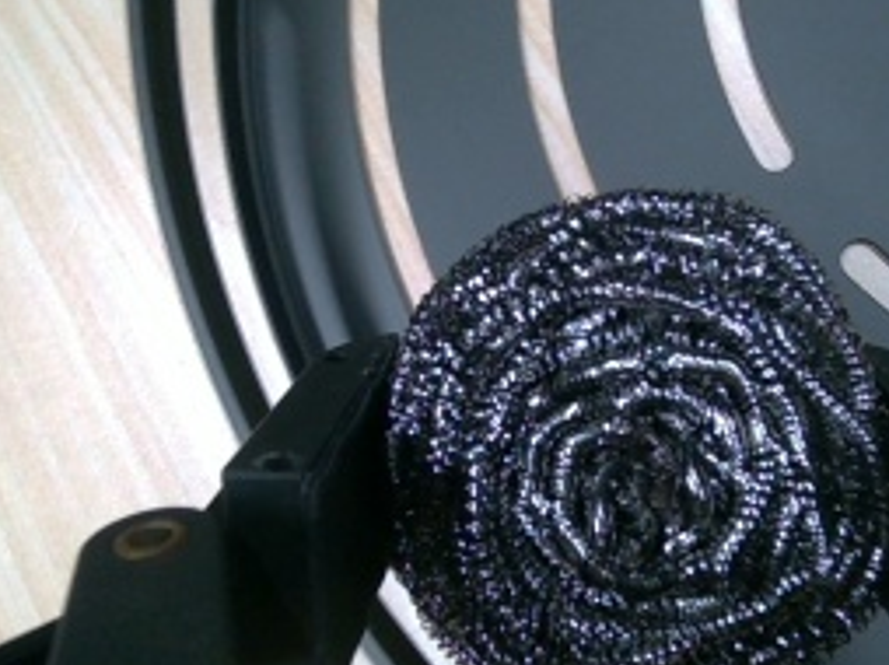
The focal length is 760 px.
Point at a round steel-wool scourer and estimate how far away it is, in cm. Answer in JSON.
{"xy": [638, 453], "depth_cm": 6.3}
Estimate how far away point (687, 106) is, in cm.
16.2
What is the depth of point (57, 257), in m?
0.186
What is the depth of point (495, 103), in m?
0.169
